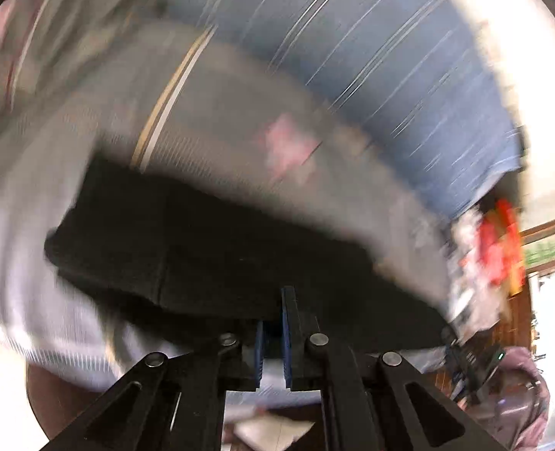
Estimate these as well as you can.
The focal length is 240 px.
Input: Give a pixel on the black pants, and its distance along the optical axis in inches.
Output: (217, 249), 6.5 in
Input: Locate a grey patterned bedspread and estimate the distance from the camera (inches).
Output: (224, 108), 8.8 in
